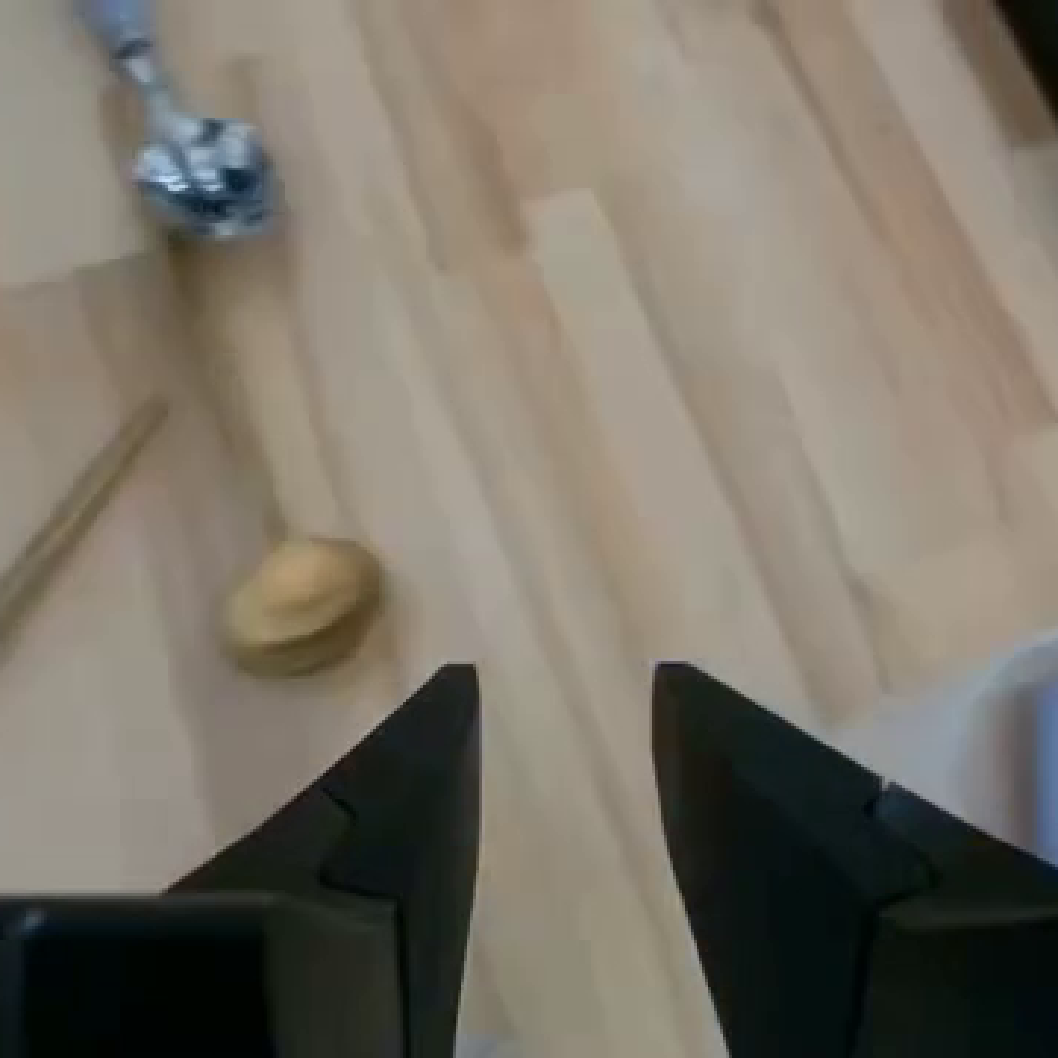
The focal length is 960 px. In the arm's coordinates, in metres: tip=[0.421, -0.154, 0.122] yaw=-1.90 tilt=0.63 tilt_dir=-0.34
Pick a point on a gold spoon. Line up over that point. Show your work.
Gold spoon: at (298, 603)
Spot straight below the gripper: (532, 753)
Error right in the picture ~ -0.055 m
Error up in the picture ~ 0.034 m
Picture right, in the arm's axes = (cos(yaw), sin(yaw)) = (cos(-1.90), sin(-1.90)) = (-0.323, -0.946)
Picture up, in the arm's axes = (-sin(yaw), cos(yaw)) = (0.946, -0.323)
Move = error right * picture right + error up * picture up = -0.055 * (-0.323, -0.946) + 0.034 * (0.946, -0.323) = (0.050, 0.041) m
New position = tip + move = (0.421, -0.154) + (0.050, 0.041) = (0.471, -0.113) m
Distance to move = sqrt(0.050**2 + 0.041**2) = 0.065 m
Lined up to begin with (within 0.02 m)? 0.065 >= 0.02, so no
